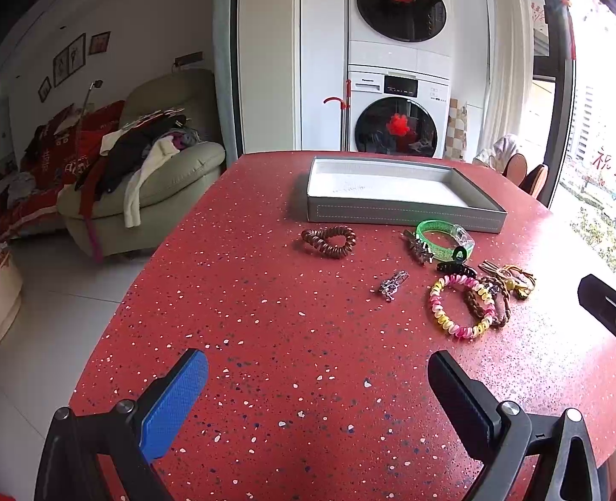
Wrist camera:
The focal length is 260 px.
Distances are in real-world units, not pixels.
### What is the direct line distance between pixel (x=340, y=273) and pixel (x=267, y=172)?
about 35.7 cm

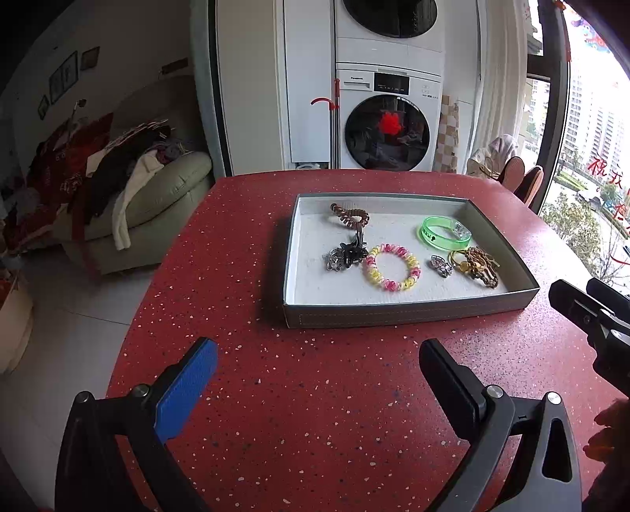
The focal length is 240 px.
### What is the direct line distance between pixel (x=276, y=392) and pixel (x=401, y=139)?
about 139.2 cm

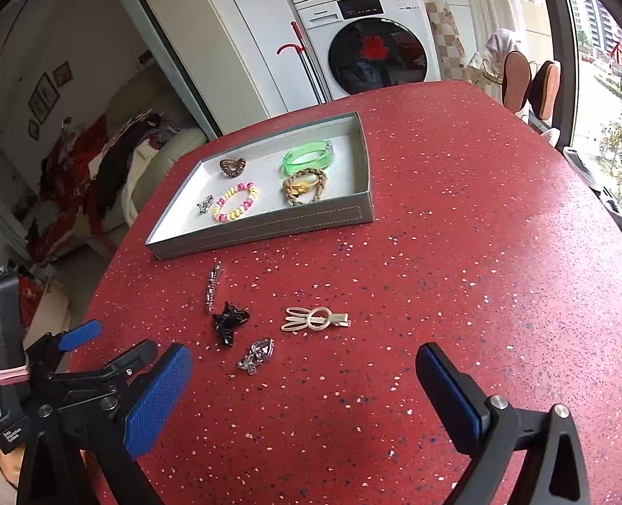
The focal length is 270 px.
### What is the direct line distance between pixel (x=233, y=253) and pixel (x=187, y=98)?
about 118.5 cm

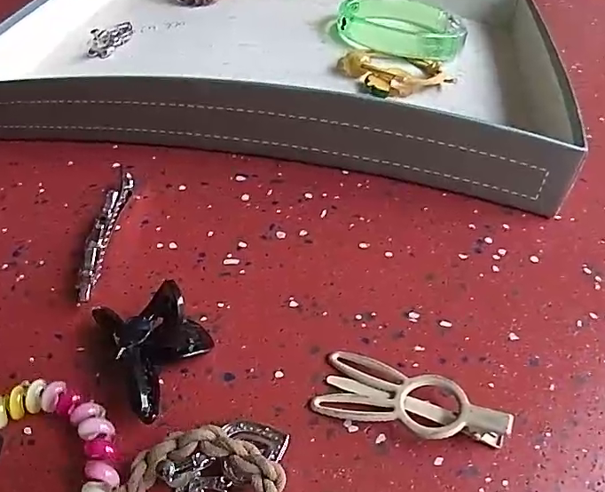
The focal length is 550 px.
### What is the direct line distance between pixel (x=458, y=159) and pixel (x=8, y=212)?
about 17.7 cm

